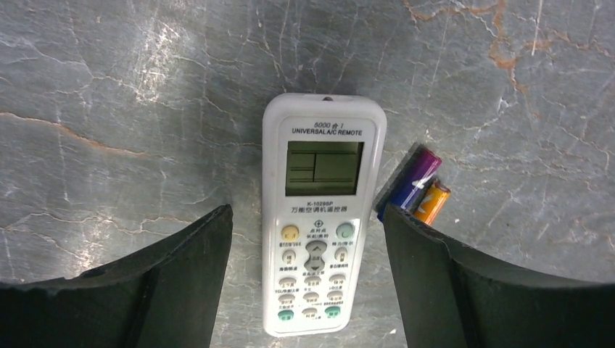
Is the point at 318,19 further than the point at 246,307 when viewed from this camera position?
No

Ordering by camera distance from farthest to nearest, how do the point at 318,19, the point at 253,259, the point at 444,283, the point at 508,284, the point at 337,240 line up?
the point at 253,259
the point at 337,240
the point at 318,19
the point at 444,283
the point at 508,284

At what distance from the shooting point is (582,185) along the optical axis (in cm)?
18.4

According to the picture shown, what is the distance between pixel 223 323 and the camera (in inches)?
7.46

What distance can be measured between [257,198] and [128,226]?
0.208 ft

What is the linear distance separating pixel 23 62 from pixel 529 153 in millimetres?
231

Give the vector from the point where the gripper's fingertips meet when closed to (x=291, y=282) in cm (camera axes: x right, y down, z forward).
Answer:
(-0.8, 3.2, 0.1)

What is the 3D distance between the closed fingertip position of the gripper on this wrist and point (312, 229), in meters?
0.01

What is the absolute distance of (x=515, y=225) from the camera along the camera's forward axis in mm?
191

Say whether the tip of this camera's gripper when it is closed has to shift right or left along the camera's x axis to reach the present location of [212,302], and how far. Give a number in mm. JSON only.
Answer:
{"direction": "left", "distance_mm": 36}

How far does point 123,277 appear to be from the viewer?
7.0 centimetres

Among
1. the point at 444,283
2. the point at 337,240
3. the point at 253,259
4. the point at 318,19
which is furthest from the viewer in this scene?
the point at 253,259

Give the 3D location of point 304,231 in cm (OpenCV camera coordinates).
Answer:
(-0.3, 2.6, 14.0)

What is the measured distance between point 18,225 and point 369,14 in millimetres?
179

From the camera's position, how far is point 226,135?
0.14m

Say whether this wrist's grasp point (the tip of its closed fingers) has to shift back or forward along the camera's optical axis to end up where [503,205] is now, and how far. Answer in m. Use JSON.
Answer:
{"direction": "forward", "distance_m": 0.033}

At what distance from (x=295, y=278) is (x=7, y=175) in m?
0.13

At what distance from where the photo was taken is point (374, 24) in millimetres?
126

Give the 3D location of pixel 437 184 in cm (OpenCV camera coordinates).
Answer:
(6.5, 0.5, 16.2)

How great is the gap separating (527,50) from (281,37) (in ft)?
0.37

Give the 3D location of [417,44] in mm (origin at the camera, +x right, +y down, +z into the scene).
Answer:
(45, -55, 132)

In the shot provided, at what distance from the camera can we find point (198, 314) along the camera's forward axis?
4.07 inches

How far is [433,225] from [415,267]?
0.270ft

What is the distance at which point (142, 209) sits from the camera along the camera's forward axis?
0.15 m

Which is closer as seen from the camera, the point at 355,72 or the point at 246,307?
the point at 355,72

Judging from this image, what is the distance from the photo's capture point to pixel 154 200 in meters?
0.15

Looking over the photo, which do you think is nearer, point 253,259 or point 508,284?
point 508,284
